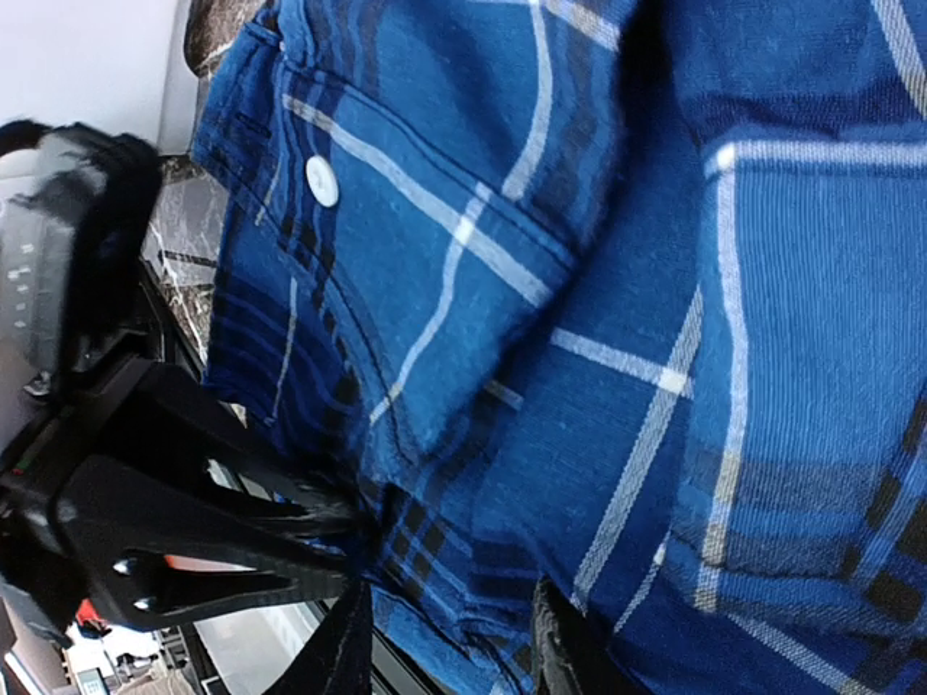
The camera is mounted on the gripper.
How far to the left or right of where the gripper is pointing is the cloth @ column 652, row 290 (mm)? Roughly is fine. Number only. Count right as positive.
+29

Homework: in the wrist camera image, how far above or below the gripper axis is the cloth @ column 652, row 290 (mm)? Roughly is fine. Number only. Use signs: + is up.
+66

